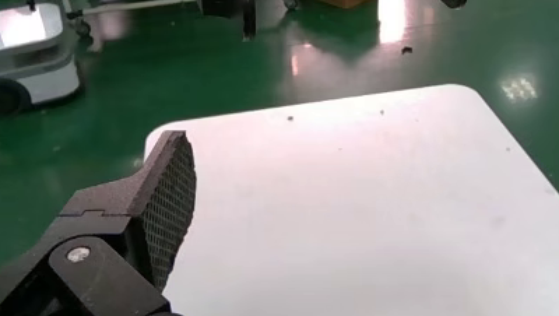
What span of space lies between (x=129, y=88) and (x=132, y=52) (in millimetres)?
368

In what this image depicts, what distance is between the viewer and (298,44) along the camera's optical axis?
294.3 cm

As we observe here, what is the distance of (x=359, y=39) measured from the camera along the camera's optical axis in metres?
2.915

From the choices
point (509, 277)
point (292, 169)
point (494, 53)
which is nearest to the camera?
point (509, 277)

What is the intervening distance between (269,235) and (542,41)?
7.660ft

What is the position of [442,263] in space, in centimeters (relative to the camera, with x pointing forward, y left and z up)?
(76.6, -20.8, -13.3)

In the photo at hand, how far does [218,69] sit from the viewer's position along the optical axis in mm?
2814

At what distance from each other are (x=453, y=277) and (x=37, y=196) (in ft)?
5.901

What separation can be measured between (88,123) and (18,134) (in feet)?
0.874

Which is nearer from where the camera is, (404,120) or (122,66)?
(404,120)

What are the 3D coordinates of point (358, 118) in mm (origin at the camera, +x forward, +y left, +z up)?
(1051, -139, 70)

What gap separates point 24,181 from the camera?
228.9 cm

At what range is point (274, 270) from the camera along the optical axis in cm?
79.1

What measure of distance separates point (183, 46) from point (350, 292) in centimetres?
247.5

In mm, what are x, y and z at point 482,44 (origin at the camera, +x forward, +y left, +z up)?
(2753, -958, 535)

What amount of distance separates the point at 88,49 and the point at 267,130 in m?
2.320

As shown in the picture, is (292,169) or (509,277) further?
(292,169)

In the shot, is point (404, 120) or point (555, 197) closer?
point (555, 197)

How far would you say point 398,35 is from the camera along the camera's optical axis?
9.549 ft

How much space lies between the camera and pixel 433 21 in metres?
2.987

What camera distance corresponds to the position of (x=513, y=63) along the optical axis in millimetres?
2582

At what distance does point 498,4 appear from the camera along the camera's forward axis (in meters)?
3.074

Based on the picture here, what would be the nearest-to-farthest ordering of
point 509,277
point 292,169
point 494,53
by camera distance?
point 509,277 → point 292,169 → point 494,53
